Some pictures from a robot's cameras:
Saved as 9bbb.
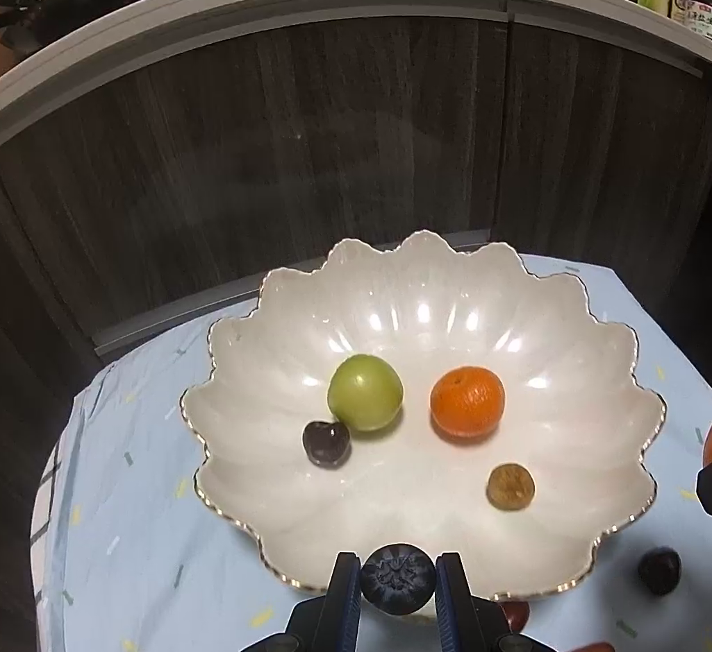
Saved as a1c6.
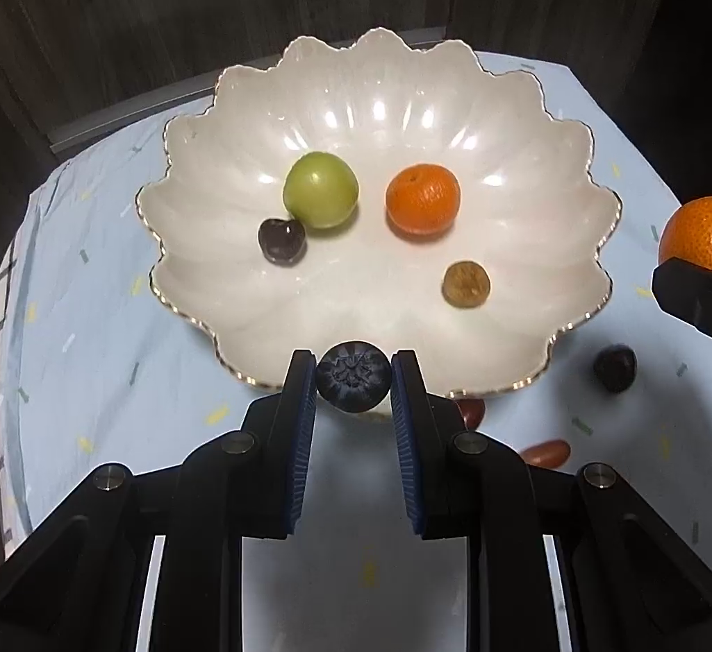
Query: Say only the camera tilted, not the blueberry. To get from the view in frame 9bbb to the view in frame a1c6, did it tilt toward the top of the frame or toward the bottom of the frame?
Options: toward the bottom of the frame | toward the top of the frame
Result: toward the bottom of the frame
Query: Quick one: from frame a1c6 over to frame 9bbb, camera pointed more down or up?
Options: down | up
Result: up
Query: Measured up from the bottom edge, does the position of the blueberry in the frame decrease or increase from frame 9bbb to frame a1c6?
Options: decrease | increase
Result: increase
